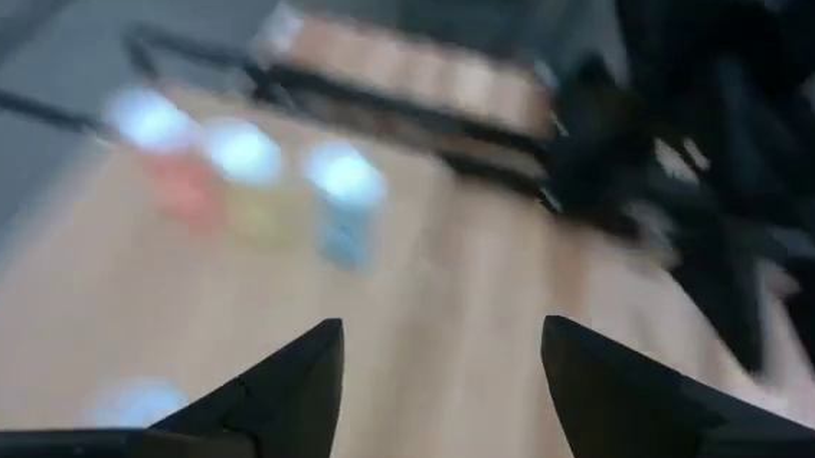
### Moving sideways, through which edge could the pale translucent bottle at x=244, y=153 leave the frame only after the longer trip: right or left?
right

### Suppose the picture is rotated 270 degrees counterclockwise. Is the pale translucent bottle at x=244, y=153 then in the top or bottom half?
top

